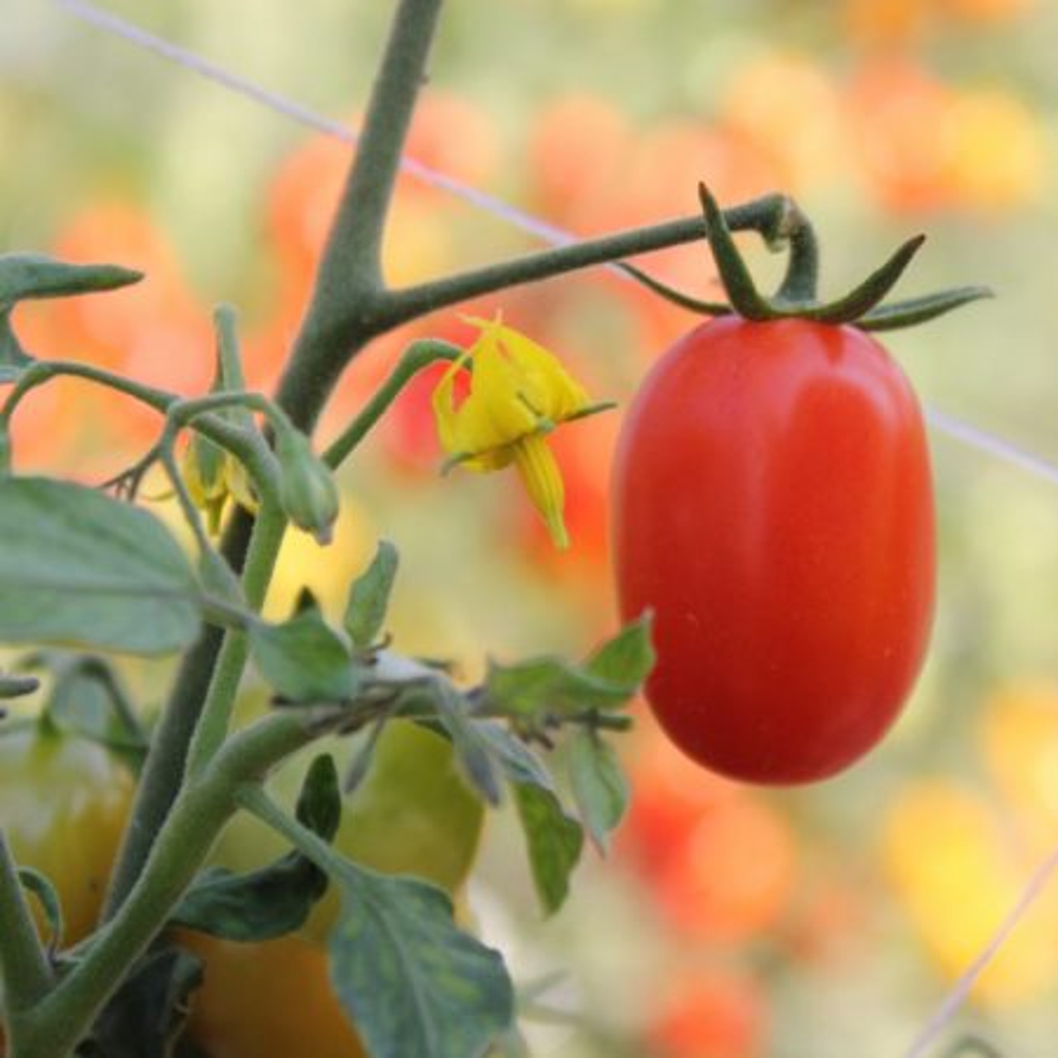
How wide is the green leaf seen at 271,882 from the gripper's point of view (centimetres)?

approximately 0.9 cm

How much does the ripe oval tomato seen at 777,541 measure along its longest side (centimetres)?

approximately 4.4 cm

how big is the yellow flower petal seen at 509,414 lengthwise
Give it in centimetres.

approximately 2.2 cm

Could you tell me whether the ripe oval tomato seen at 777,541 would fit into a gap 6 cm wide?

yes

